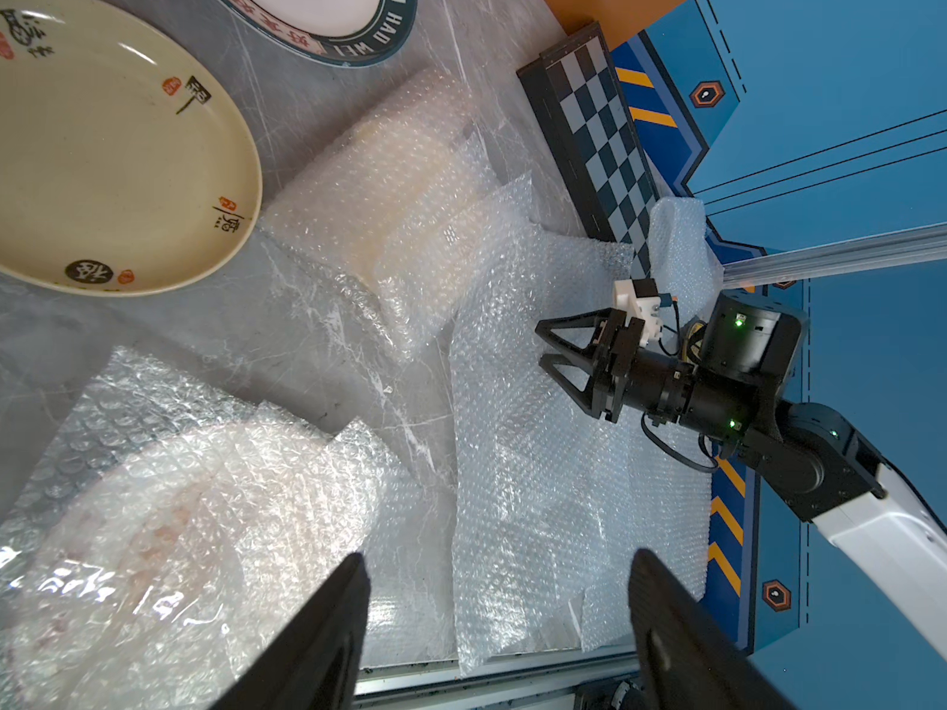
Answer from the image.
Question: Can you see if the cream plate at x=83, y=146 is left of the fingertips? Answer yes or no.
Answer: yes

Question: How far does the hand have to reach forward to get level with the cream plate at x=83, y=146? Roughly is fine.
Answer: about 7 inches

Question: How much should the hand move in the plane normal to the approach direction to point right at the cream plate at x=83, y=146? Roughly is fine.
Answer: 9 inches to the left, then 3 inches up

